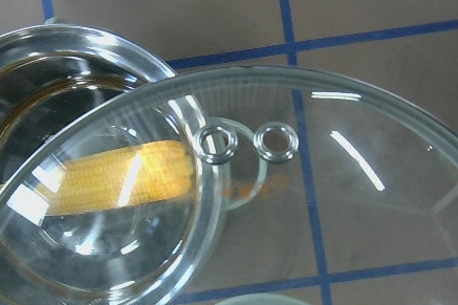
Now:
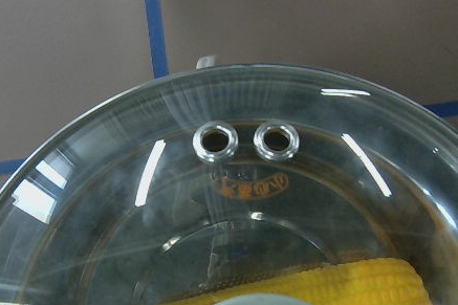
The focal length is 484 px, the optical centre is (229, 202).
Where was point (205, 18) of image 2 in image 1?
out of view
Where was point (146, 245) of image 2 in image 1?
[29, 137]
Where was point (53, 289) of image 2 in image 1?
out of view
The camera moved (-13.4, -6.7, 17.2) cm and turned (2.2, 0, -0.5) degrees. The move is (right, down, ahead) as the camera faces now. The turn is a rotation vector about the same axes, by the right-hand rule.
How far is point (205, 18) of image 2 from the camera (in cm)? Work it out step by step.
In image 1: out of view, so can't triangulate
Estimated depth: about 33.0 cm
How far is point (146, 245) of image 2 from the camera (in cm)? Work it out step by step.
In image 1: (29, 137)
Lens distortion: small
Corrected for the turn = (29, 137) rotated by (-2.2, 0, 0.5) degrees = (30, 154)
Disparity in x = 30 - 146 = -116 px
Pixels from centre = 30 - 229 = -199 px
Depth = (focal length * move right - pixels from centre * move ahead) / disparity = (484 * (-13.4) - (-199) * 17.2) / (-116) = (-6485.6 - (-3422.8)) / (-116) = -3062.8 / (-116) = 26.4 cm
